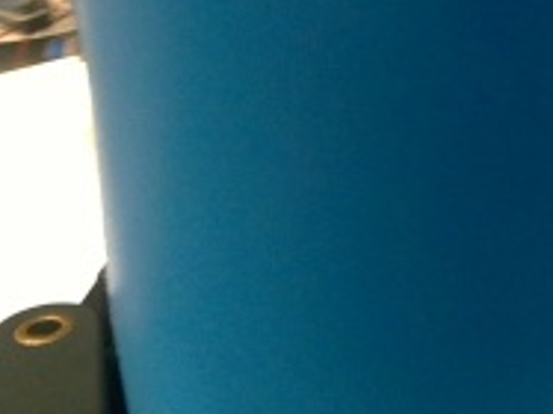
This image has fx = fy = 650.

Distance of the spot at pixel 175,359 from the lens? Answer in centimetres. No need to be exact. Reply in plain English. Roughly 6 cm.
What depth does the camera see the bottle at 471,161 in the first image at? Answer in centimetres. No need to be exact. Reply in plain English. It's 4 cm away.
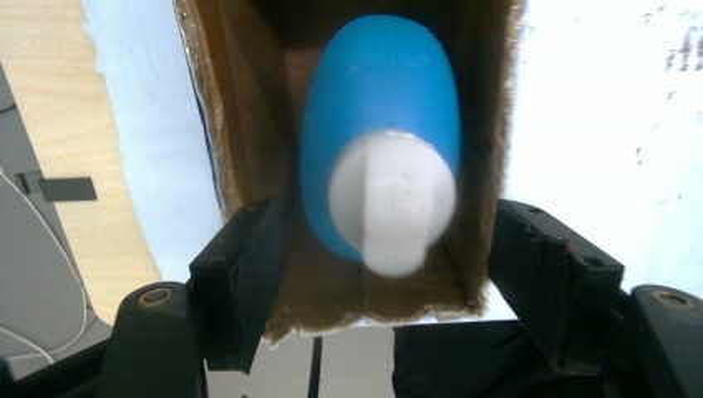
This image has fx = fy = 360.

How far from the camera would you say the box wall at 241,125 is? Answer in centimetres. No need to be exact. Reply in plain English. 14 cm, roughly.
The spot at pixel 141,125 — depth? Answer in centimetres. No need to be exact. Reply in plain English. Roughly 28 cm from the viewpoint.
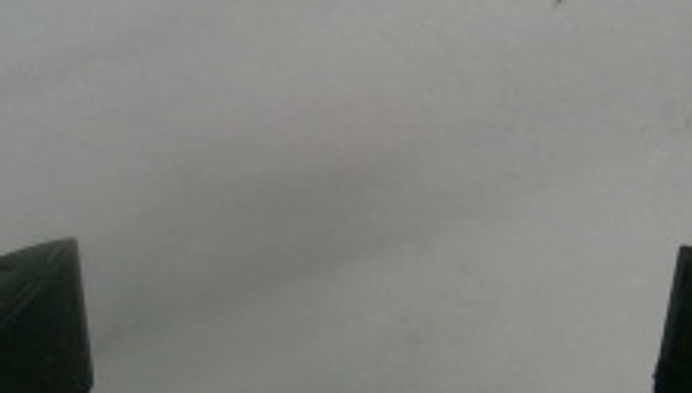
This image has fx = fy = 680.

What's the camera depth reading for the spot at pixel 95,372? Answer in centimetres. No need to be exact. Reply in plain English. About 15 cm.
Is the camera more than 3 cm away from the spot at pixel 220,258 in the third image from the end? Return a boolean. true
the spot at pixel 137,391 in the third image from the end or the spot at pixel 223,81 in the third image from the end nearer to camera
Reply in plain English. The spot at pixel 223,81 in the third image from the end, I think.
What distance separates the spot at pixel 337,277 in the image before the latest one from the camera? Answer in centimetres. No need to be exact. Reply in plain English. It's about 16 cm away.
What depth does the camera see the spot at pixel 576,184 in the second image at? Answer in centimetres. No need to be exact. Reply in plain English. The spot at pixel 576,184 in the second image sits about 30 cm away.
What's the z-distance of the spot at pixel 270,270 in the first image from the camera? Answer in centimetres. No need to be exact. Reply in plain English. 5 cm or so.
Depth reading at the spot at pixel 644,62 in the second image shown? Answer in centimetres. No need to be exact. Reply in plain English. Maybe 26 cm.
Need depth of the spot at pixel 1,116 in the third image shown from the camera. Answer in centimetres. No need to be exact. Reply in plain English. Estimated at 14 cm.
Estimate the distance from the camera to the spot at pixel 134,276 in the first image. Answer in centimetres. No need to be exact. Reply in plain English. About 7 cm.
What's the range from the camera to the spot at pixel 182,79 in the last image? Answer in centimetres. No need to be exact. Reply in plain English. Approximately 14 cm.
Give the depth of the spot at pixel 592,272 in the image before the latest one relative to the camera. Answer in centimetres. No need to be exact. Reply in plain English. I'd say 7 cm.
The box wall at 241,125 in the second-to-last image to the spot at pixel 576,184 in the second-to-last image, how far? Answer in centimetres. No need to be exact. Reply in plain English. Approximately 28 cm.
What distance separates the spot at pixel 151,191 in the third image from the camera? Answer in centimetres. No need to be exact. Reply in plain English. Roughly 15 cm from the viewpoint.
